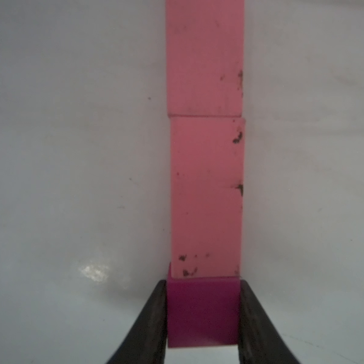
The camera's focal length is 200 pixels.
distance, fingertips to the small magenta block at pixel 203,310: 1.4 cm.
